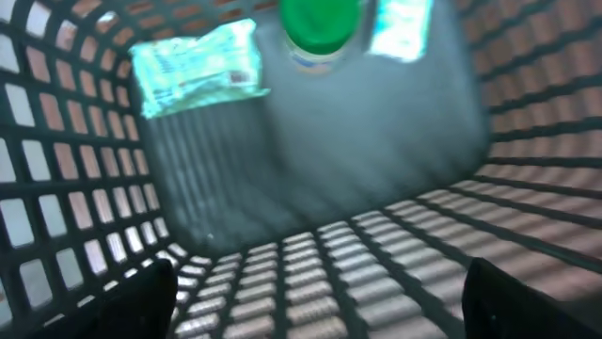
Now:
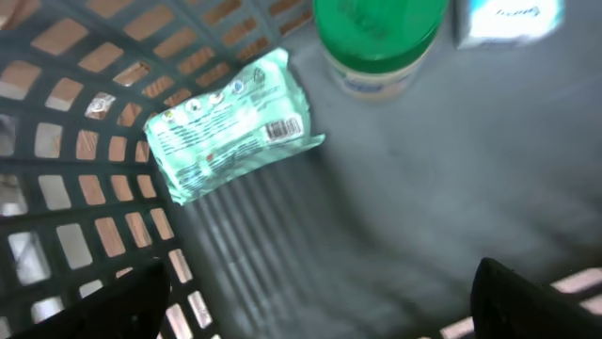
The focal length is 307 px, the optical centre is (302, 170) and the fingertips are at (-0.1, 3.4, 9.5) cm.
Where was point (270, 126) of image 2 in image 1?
[232, 73]
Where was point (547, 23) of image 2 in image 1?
[416, 52]
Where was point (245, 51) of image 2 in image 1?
[225, 14]
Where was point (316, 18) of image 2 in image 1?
[281, 6]
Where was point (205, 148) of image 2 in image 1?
[179, 77]
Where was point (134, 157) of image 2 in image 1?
[116, 71]
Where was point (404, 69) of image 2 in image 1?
[328, 55]
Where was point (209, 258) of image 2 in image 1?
[162, 164]
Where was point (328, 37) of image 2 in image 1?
[287, 20]
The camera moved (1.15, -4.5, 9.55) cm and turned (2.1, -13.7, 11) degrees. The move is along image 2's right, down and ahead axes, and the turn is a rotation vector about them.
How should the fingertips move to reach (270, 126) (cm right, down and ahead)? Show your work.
In image 1: (232, 73)
Lens distortion: small
With the camera's turn undone = (232, 73) rotated by (-2.1, 13.7, -11) degrees = (291, 96)
Disparity in y = 96 - 126 = -30 px
Pixels from centre = 96 - 170 = -74 px
Depth = (focal length * move down - pixels from centre * move ahead) / disparity = (307 * (-4.5) - (-74) * 9.55) / (-30) = (-1381.5 - (-706.7)) / (-30) = -674.8 / (-30) = 22.5 cm
Right of the camera = (x - centre x) * depth / focal length = (270 - 302) * 22.5 / 307 = -2.3 cm
Down from the camera = (y - centre y) * depth / focal length = (126 - 170) * 22.5 / 307 = -3.2 cm
Offset = (right, down, depth) - fingertips = (-2.3, -3.2, 22.5) - (-0.1, 3.4, 9.5) = (-2.2, -6.6, 13.0) cm
Between the fingers? no
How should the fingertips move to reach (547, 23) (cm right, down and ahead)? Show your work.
In image 1: (416, 52)
Lens distortion: small
With the camera's turn undone = (416, 52) rotated by (-2.1, 13.7, -11) degrees = (479, 23)
Disparity in x = 479 - 547 = -68 px
Pixels from centre = 479 - 302 = 177 px
Depth = (focal length * move right - pixels from centre * move ahead) / disparity = (307 * 1.15 - 177 * 9.55) / (-68) = (353.05 - 1690.35) / (-68) = -1337.3 / (-68) = 19.7 cm
Right of the camera: about 16.0 cm
Down from the camera: about -9.6 cm
Offset = (right, down, depth) - fingertips = (16.0, -9.6, 19.7) - (-0.1, 3.4, 9.5) = (16.1, -13.0, 10.2) cm
Between the fingers? no
